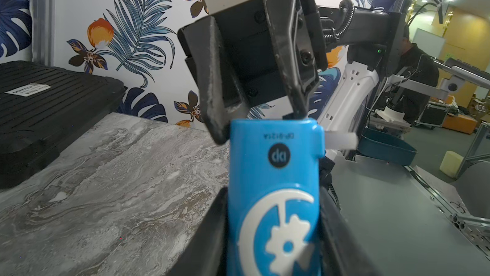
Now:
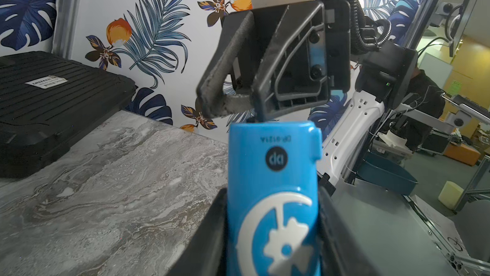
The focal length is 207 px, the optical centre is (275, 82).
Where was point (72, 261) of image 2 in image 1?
[70, 262]
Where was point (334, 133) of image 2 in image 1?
[328, 108]
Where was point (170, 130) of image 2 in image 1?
[165, 127]
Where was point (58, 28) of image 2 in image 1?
[35, 35]
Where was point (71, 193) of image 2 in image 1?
[64, 197]
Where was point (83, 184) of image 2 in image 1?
[76, 187]
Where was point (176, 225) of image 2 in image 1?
[177, 216]
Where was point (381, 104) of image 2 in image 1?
[374, 73]
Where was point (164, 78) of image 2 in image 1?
[154, 75]
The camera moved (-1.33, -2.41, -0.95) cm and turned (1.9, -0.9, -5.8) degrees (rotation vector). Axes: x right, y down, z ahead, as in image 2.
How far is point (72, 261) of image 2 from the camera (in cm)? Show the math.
In image 1: (70, 262)
Lens distortion: small, but non-square pixels can throw off triangulation
Depth by eye ≈ 28.0 cm
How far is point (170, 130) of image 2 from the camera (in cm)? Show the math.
In image 1: (165, 127)
Lens distortion: small
With the camera's turn undone = (165, 127) rotated by (-1.9, 0.9, 5.8) degrees = (164, 123)
Shift in y = 123 − 130 = -7 px, too small to triangulate
Depth by eye ≈ 62.1 cm
